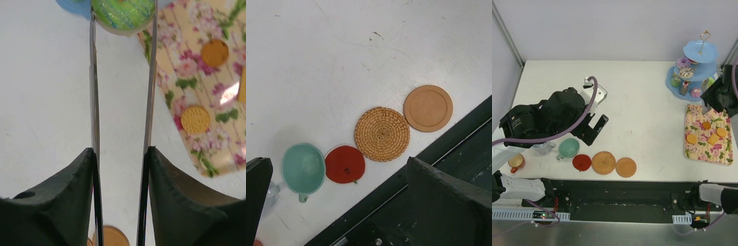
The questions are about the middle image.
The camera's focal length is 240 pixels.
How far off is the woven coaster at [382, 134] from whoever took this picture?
~46.7 cm
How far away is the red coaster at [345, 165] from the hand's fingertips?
~33.8 cm
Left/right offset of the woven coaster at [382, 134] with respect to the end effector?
8.5 cm to the right
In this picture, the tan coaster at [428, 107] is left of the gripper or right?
Right
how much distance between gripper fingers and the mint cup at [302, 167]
~35.4 cm
